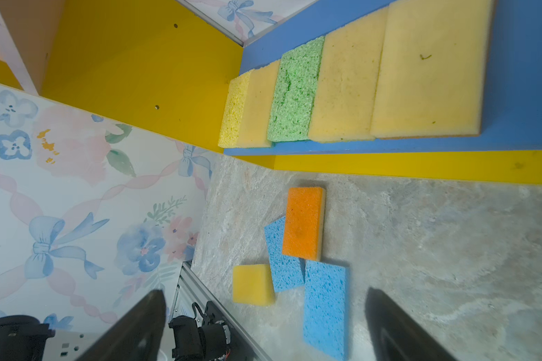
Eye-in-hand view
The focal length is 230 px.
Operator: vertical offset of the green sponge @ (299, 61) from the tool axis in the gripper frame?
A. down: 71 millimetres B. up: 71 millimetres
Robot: B. up: 71 millimetres
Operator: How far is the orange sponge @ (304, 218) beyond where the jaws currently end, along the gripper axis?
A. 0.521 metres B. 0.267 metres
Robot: B. 0.267 metres
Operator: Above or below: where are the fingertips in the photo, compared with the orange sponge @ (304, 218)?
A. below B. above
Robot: A. below
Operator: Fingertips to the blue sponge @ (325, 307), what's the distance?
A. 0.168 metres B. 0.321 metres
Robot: B. 0.321 metres
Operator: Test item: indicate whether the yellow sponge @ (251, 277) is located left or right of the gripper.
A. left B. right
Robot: A. left
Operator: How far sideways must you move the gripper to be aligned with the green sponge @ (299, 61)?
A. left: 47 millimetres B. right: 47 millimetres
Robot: B. right: 47 millimetres
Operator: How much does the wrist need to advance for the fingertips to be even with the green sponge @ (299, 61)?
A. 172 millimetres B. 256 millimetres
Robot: B. 256 millimetres
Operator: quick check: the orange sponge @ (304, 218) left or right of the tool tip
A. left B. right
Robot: B. right
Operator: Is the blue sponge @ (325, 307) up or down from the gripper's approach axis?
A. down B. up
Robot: A. down
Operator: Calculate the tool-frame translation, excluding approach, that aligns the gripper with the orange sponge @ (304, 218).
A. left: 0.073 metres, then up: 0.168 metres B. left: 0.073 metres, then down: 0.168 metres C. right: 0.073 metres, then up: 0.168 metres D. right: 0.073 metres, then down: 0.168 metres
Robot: D. right: 0.073 metres, then down: 0.168 metres
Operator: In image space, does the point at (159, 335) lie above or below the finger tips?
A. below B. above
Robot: A. below
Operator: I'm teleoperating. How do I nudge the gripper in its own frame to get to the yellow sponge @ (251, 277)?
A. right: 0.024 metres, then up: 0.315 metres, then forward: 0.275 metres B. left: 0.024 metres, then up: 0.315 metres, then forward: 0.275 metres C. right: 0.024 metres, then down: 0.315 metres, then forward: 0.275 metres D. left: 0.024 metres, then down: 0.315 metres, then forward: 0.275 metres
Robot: D. left: 0.024 metres, then down: 0.315 metres, then forward: 0.275 metres
